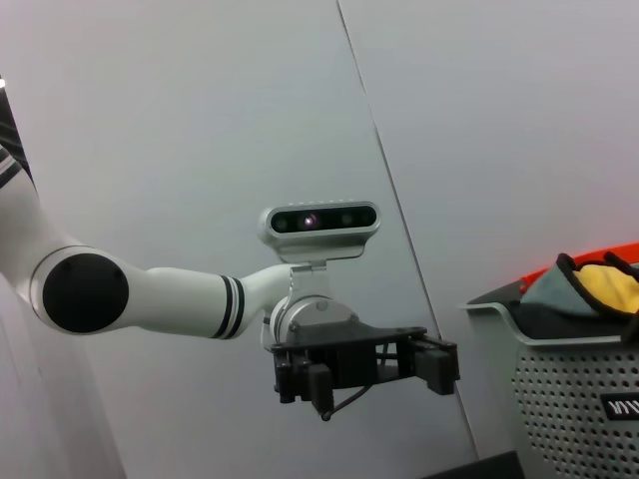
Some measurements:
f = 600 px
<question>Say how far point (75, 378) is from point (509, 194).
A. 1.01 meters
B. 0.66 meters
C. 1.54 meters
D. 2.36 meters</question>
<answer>D</answer>
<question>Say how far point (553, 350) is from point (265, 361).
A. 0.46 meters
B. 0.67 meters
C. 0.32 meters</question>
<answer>C</answer>
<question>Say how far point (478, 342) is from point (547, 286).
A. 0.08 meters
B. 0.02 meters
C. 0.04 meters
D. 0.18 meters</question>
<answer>A</answer>
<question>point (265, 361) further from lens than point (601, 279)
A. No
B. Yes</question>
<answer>B</answer>
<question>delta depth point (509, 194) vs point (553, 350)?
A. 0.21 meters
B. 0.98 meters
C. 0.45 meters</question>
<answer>A</answer>
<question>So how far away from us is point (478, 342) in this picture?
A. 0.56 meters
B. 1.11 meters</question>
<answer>A</answer>
